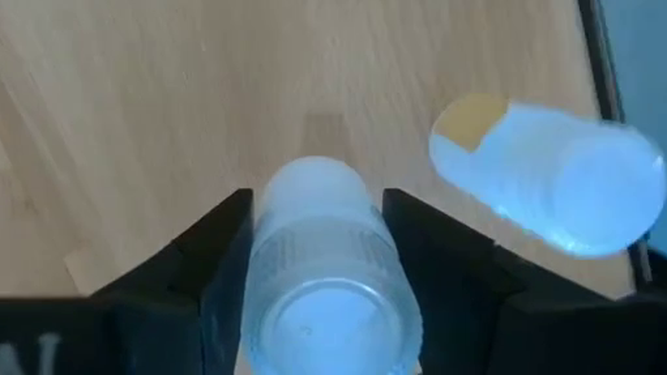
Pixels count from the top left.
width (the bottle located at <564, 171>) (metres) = 0.031
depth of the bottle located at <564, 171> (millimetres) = 96
